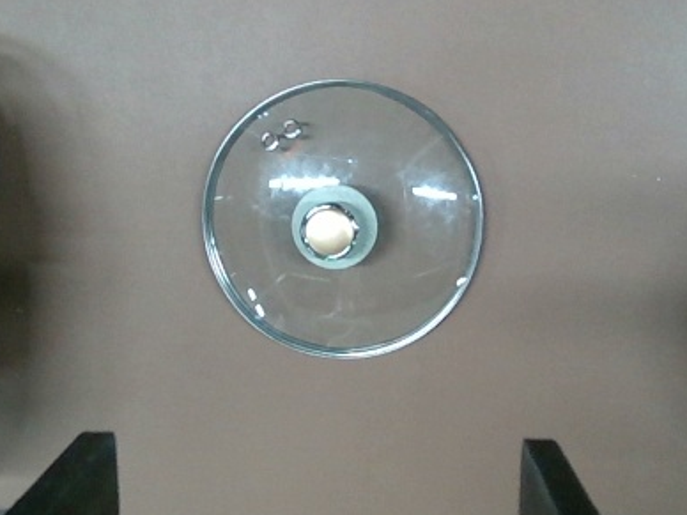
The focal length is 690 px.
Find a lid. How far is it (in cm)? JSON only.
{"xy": [340, 218], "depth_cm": 53.5}
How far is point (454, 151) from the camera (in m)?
0.573
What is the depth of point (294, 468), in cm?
63.0
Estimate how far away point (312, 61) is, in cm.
57.7
